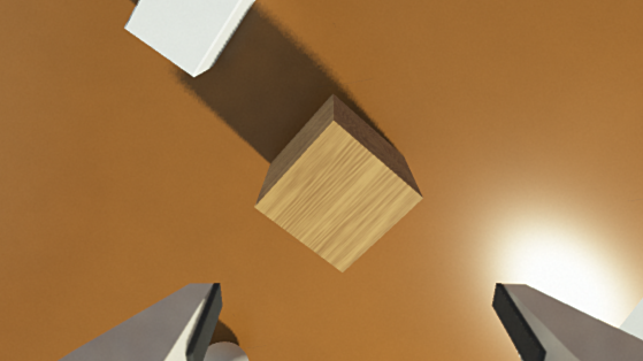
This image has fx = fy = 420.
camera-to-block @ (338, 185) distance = 0.203 m.
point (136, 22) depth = 0.196 m.
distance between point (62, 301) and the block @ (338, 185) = 0.237 m.
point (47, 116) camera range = 0.254 m.
